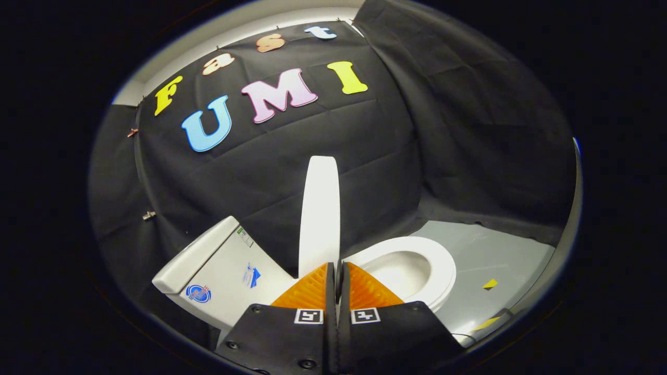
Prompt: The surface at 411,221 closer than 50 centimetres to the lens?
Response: no

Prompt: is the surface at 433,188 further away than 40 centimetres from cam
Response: yes

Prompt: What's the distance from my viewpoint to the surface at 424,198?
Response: 104.1 centimetres

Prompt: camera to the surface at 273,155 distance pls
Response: 71.3 centimetres

